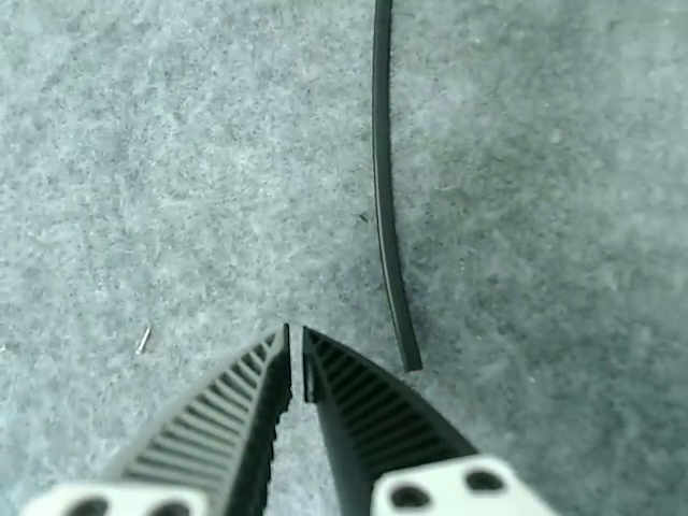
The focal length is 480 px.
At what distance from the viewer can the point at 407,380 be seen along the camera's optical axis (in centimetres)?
14.8

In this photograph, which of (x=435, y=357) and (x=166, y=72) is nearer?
(x=435, y=357)

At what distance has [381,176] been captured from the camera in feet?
0.508

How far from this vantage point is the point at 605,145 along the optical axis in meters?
0.143

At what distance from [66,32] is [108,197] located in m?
0.070

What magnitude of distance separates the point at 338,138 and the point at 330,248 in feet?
0.121

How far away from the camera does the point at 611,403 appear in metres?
0.136

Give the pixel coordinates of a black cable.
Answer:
(382,192)

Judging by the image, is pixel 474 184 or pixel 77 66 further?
pixel 77 66

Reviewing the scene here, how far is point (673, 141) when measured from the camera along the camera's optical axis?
139 millimetres

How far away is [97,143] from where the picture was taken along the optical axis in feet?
0.591

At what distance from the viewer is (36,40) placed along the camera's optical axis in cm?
19.1

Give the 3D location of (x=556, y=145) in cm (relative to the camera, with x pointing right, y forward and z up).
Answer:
(6.4, 14.6, 3.4)

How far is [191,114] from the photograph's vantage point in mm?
173

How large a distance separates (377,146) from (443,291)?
0.166ft

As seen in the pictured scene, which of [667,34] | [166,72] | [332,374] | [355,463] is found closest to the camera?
[355,463]

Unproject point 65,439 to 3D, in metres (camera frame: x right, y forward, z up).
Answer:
(-0.098, 0.173, -0.064)

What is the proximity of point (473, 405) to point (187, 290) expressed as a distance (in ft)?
0.330
